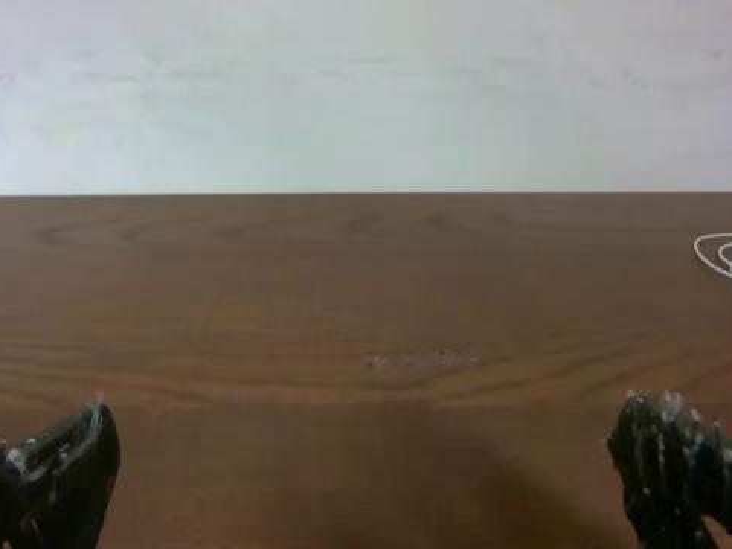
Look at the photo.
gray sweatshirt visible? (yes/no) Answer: No
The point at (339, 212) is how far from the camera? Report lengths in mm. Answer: 570
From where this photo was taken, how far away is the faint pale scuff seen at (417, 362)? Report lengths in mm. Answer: 358
